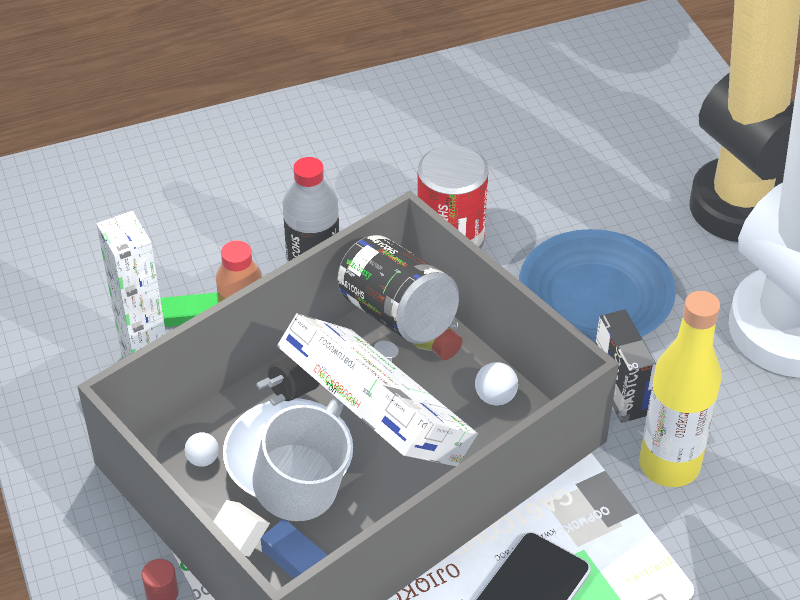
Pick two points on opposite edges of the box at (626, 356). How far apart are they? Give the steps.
True span ≈ 10.7 cm
Edge pixels: (615, 312), (642, 416)
Span in pixels = √((642 - 615)² + (416 - 312)²) = 107 px
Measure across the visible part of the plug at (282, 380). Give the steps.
True span ≈ 4.2 cm
Edge pixels: (269, 367), (298, 396)
Span in pixels = √((298 - 269)² + (396 - 367)²) = 41 px
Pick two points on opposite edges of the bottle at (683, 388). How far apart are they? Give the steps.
True span ≈ 5.9 cm
Edge pixels: (653, 381), (717, 396)
Span in pixels = √((717 - 653)² + (396 - 381)²) = 66 px
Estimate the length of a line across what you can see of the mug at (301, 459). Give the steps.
True span ≈ 10.8 cm
Edge pixels: (287, 519), (315, 406)
Span in pixels = √((315 - 287)² + (519 - 406)²) = 116 px
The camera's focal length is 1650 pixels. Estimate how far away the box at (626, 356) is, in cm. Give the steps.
Depth = focal length · true span / span in pixels = 1650 · 10.7 / 107 = 165.0 cm
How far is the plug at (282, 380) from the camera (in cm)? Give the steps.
Depth = focal length · true span / span in pixels = 1650 · 4.2 / 41 = 169.0 cm
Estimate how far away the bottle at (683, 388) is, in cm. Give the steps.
Depth = focal length · true span / span in pixels = 1650 · 5.9 / 66 = 147.5 cm
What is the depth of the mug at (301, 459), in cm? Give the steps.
Depth = focal length · true span / span in pixels = 1650 · 10.8 / 116 = 153.6 cm
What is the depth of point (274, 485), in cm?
148.2
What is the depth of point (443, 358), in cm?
167.2
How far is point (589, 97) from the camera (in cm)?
197.1
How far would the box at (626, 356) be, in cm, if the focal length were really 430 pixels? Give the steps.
Depth = focal length · true span / span in pixels = 430 · 10.7 / 107 = 43.0 cm
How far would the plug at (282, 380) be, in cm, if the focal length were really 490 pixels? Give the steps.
Depth = focal length · true span / span in pixels = 490 · 4.2 / 41 = 50.2 cm
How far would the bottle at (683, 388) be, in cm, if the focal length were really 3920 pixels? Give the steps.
Depth = focal length · true span / span in pixels = 3920 · 5.9 / 66 = 350.4 cm
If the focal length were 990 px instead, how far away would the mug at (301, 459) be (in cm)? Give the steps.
Depth = focal length · true span / span in pixels = 990 · 10.8 / 116 = 92.2 cm
